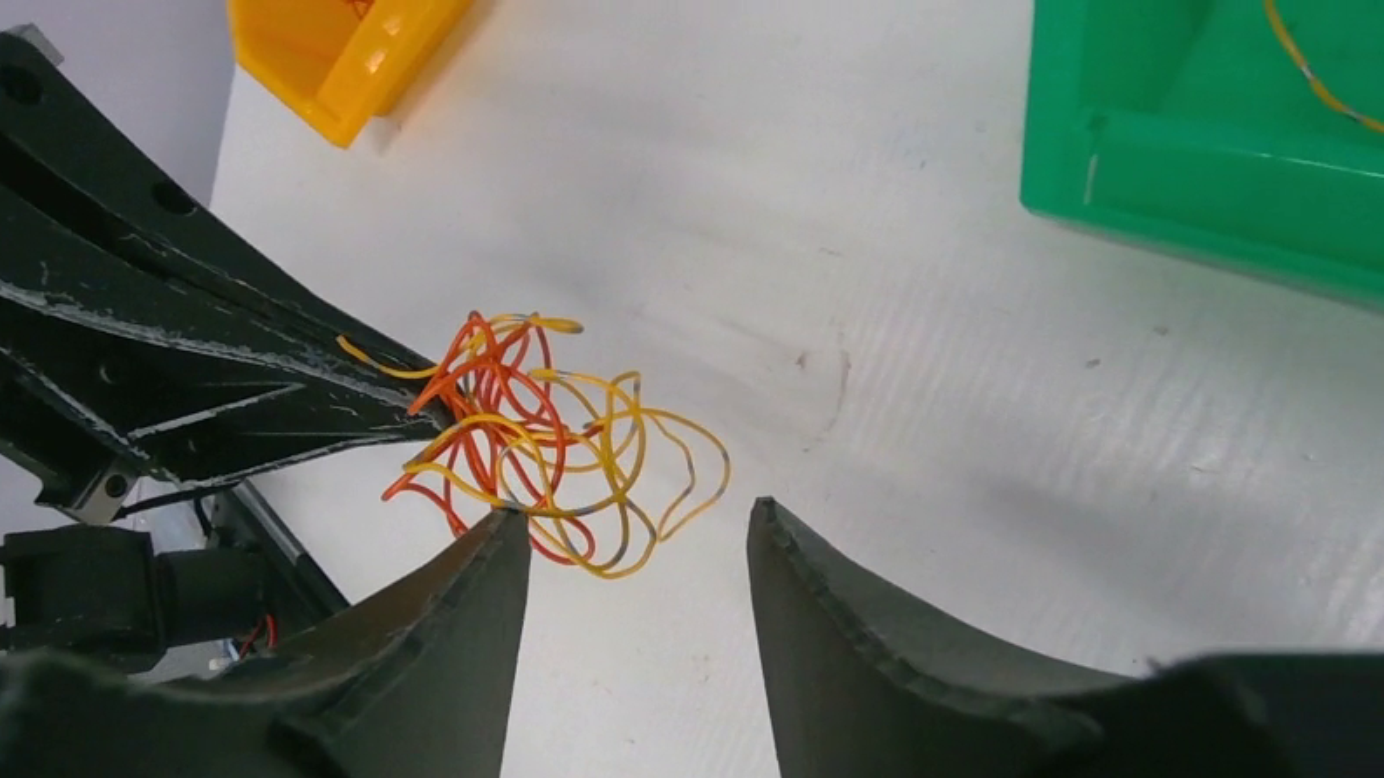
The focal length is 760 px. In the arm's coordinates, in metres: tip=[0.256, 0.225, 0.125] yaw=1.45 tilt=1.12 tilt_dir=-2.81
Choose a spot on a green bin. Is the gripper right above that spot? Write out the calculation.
Green bin: at (1191, 152)
Spot straight below the gripper: (884, 501)
Error right in the image ≈ 0.086 m
Error up in the image ≈ 0.072 m
Image right, in the arm's axes = (cos(yaw), sin(yaw)) = (cos(1.45), sin(1.45)) = (0.121, 0.993)
Image up, in the arm's axes = (-sin(yaw), cos(yaw)) = (-0.993, 0.121)
Move = error right × image right + error up × image up = 0.086 × (0.121, 0.993) + 0.072 × (-0.993, 0.121) = (-0.061, 0.094) m
Target = tip + move = (0.256, 0.225) + (-0.061, 0.094) = (0.195, 0.319) m
Length of the move = √((-0.061)² + 0.094²) = 0.112 m
Lined up (within 0.02 m)? 0.112 ≥ 0.02, so no
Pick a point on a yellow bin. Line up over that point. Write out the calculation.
Yellow bin: at (322, 53)
Spot straight below the gripper: (884, 501)
Error right in the image ≈ -0.311 m
Error up in the image ≈ 0.249 m
Image right, in the arm's axes = (cos(yaw), sin(yaw)) = (cos(1.45), sin(1.45)) = (0.121, 0.993)
Image up, in the arm's axes = (-sin(yaw), cos(yaw)) = (-0.993, 0.121)
Move = error right × image right + error up × image up = -0.311 × (0.121, 0.993) + 0.249 × (-0.993, 0.121) = (-0.285, -0.279) m
Target = tip + move = (0.256, 0.225) + (-0.285, -0.279) = (-0.029, -0.054) m
Length of the move = √((-0.285)² + (-0.279)²) = 0.399 m
Lined up before the move (within 0.02 m)? 0.399 ≥ 0.02, so no
